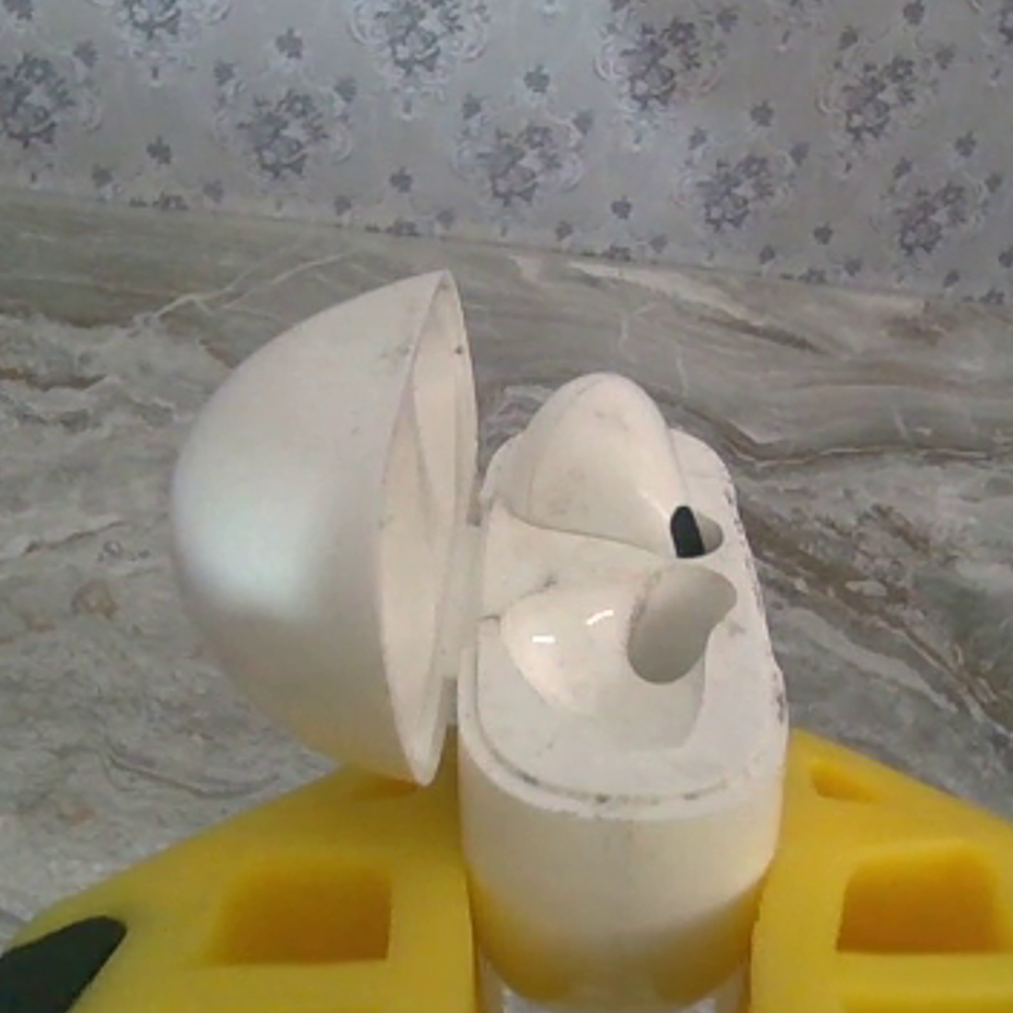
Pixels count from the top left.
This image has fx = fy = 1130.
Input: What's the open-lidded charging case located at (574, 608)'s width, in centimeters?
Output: 4.6
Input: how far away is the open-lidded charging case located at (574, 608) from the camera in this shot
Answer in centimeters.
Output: 7.4
